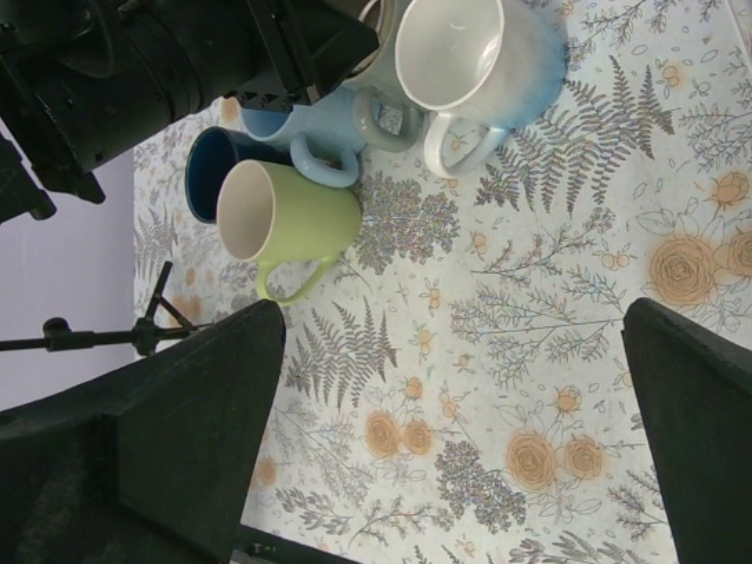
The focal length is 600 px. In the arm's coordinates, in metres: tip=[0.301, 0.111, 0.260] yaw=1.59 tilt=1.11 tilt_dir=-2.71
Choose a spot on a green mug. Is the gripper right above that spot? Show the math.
Green mug: at (289, 219)
Where the gripper would land: (728, 299)
Offset right in the image ≈ -0.294 m
Offset up in the image ≈ 0.061 m
Image right, in the arm's axes = (cos(yaw), sin(yaw)) = (cos(1.59), sin(1.59)) = (-0.019, 1.000)
Image up, in the arm's axes = (-sin(yaw), cos(yaw)) = (-1.000, -0.019)
Move = offset right × image right + offset up × image up = -0.294 × (-0.019, 1.000) + 0.061 × (-1.000, -0.019) = (-0.055, -0.295) m
Target = tip + move = (0.301, 0.111) + (-0.055, -0.295) = (0.246, -0.184) m
Length of the move = √((-0.055)² + (-0.295)²) = 0.300 m
Lined up (within 0.02 m)? 0.300 ≥ 0.02, so no
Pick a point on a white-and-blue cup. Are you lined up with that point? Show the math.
White-and-blue cup: at (477, 51)
Where the gripper would land: (728, 299)
Offset right in the image ≈ -0.168 m
Offset up in the image ≈ 0.186 m
Image right, in the arm's axes = (cos(yaw), sin(yaw)) = (cos(1.59), sin(1.59)) = (-0.019, 1.000)
Image up, in the arm's axes = (-sin(yaw), cos(yaw)) = (-1.000, -0.019)
Move = offset right × image right + offset up × image up = -0.168 × (-0.019, 1.000) + 0.186 × (-1.000, -0.019) = (-0.183, -0.172) m
Target = tip + move = (0.301, 0.111) + (-0.183, -0.172) = (0.118, -0.061) m
Length of the move = √((-0.183)² + (-0.172)²) = 0.251 m
Lined up (within 0.02 m)? 0.251 ≥ 0.02, so no
